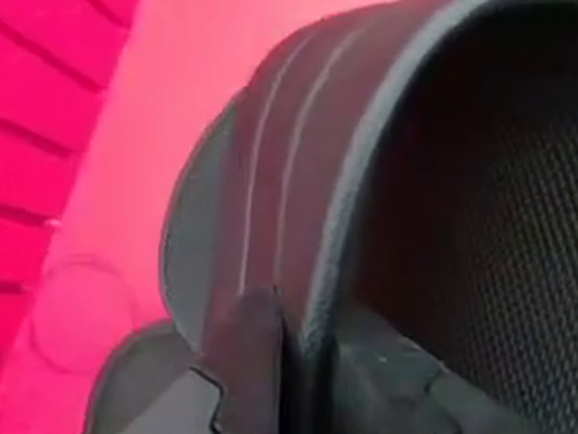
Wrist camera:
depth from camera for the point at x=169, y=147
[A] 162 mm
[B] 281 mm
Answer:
[B]
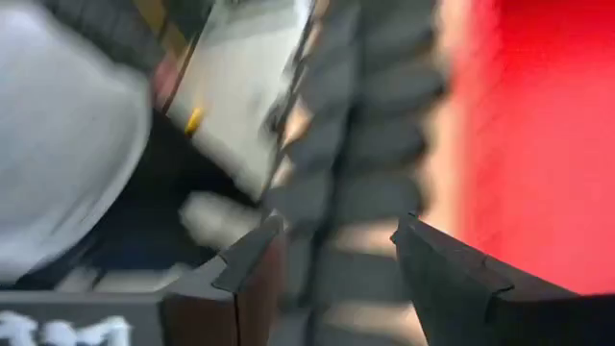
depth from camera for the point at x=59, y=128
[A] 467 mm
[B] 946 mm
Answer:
[A]
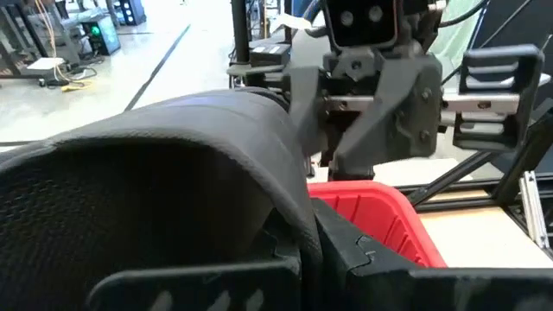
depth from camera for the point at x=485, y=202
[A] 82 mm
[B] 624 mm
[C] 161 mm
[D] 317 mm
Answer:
[B]
